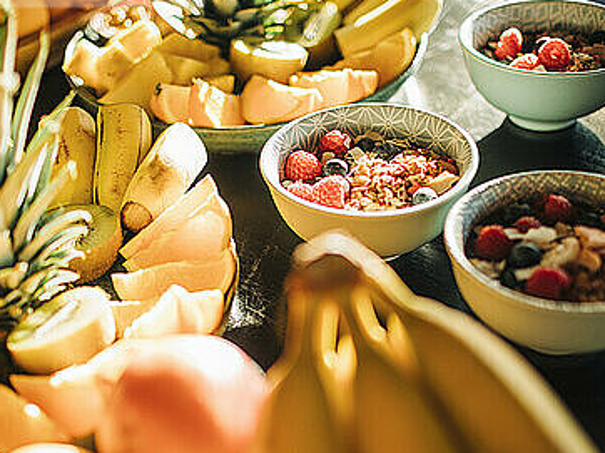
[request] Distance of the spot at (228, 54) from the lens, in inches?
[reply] 35.9 inches
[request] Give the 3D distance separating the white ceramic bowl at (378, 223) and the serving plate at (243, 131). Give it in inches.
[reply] 6.8 inches
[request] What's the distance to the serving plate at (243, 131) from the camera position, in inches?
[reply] 32.5 inches
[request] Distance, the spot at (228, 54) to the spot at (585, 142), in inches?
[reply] 10.8 inches
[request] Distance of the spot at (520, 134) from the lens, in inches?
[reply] 34.0 inches
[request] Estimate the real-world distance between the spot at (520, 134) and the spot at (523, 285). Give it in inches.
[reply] 9.5 inches
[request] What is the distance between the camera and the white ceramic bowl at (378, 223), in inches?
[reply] 27.5 inches
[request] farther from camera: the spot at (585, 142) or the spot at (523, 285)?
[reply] the spot at (585, 142)
